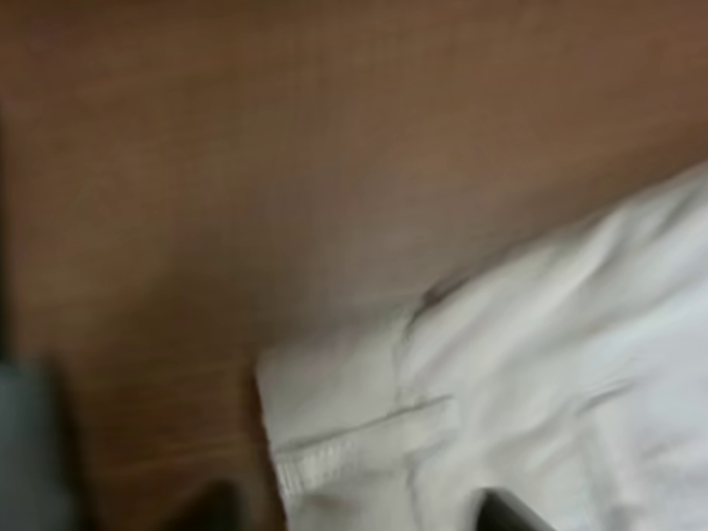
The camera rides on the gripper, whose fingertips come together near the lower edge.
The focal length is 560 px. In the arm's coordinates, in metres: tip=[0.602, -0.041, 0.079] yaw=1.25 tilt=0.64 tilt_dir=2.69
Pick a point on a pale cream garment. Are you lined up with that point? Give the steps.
Pale cream garment: pixel (652, 378)
Going straight down, the gripper lands at: (334, 465)
Error right in the picture ~ 0.105 m
Error up in the picture ~ 0.026 m
Picture right, in the arm's axes = (cos(yaw), sin(yaw)) = (cos(1.25), sin(1.25)) = (0.315, 0.949)
Picture up, in the arm's axes = (-sin(yaw), cos(yaw)) = (-0.949, 0.315)
Move = error right * picture right + error up * picture up = 0.105 * (0.315, 0.949) + 0.026 * (-0.949, 0.315) = (0.008, 0.108) m
Goal = tip + move = (0.602, -0.041) + (0.008, 0.108) = (0.610, 0.067) m
Distance to move = sqrt(0.008**2 + 0.108**2) = 0.108 m
Lined up (within 0.02 m)? 0.108 >= 0.02, so no
